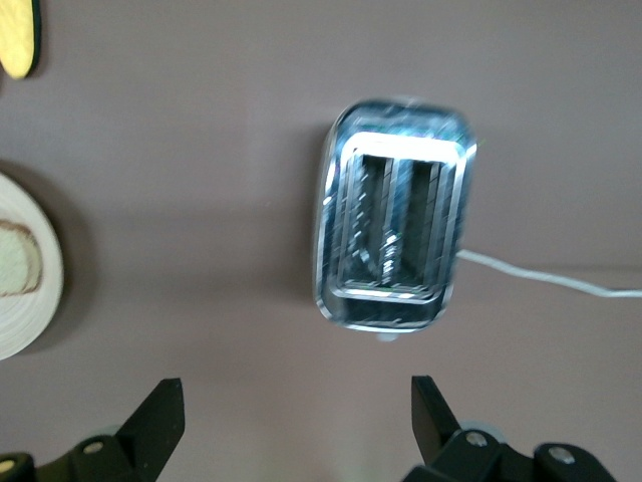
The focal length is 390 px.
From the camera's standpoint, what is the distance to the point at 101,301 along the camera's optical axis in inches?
23.58

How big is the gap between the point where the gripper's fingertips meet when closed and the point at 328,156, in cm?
28.2

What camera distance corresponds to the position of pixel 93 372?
2.029ft

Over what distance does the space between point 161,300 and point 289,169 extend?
285 mm

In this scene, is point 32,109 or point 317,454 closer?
point 32,109

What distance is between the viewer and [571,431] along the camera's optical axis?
681 millimetres

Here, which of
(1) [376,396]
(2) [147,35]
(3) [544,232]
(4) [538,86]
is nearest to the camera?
(2) [147,35]

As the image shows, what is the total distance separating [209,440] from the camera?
0.650m

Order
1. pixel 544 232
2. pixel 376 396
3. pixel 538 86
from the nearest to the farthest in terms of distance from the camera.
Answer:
pixel 538 86 → pixel 544 232 → pixel 376 396

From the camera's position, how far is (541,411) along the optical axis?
2.200 feet

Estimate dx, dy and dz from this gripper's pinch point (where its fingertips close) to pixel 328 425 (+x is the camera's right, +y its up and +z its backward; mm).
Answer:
(19, -250, -492)

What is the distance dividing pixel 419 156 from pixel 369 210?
77mm

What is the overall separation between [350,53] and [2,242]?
22.28 inches

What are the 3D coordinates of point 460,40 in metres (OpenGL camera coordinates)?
(0.196, 0.288, -0.549)

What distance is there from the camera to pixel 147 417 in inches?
4.74

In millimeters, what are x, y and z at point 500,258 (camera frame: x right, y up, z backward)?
(280, -25, -614)

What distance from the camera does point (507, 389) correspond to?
65.9 centimetres

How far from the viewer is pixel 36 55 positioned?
0.525 meters

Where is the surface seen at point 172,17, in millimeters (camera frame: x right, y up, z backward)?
(-208, 309, -528)

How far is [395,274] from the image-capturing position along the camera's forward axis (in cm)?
43.1

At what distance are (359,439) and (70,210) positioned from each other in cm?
59.1

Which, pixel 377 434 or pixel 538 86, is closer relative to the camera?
pixel 538 86

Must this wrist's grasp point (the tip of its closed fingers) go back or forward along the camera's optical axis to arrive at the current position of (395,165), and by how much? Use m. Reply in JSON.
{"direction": "forward", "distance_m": 0.240}

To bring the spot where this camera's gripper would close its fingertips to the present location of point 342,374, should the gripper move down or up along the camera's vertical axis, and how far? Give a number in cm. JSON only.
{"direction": "down", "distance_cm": 15.7}

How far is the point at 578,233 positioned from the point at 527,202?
0.335 feet

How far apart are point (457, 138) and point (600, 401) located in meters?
0.585
